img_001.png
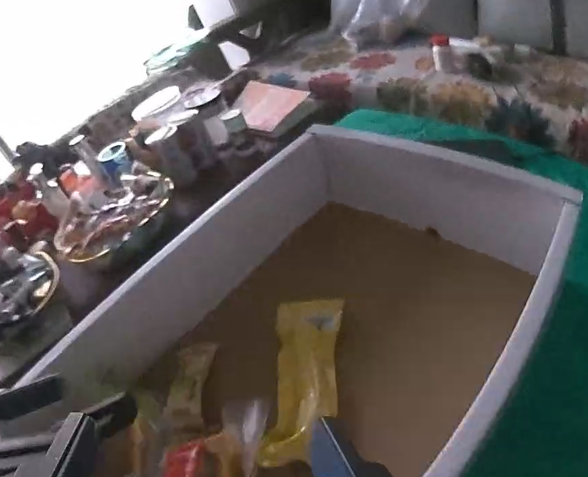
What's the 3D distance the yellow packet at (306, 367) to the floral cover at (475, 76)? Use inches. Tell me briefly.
approx 34.8 inches
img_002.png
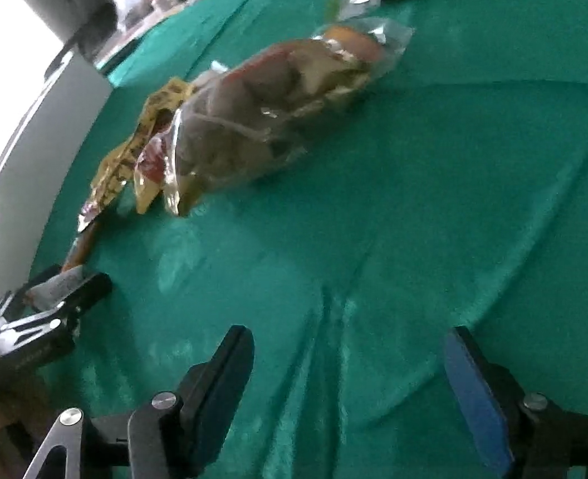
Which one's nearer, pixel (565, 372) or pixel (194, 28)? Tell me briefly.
Pixel (565, 372), I think.
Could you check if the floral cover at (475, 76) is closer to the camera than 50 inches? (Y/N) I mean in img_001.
Y
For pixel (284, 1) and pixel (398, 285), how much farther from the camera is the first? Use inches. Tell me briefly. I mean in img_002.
Looks like 7.5 inches.
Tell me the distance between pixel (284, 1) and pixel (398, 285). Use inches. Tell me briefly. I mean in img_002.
Best guess: 13.9 inches.
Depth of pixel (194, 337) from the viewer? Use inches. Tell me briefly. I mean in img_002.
Somewhere near 6.9 inches.
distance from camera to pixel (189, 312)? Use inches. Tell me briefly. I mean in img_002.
Looks like 7.3 inches.
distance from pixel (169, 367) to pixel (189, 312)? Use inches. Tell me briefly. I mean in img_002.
Roughly 1.4 inches.
